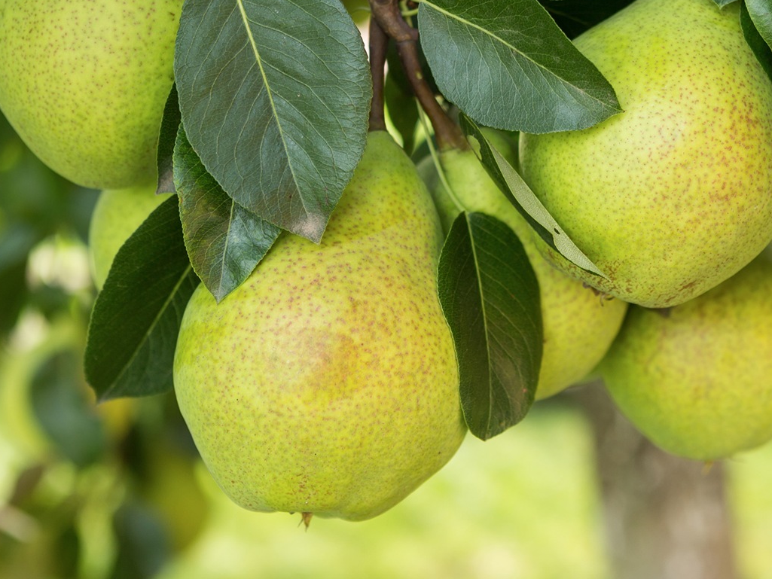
[INFO] breadth of the pear at (x=331, y=360): 78mm
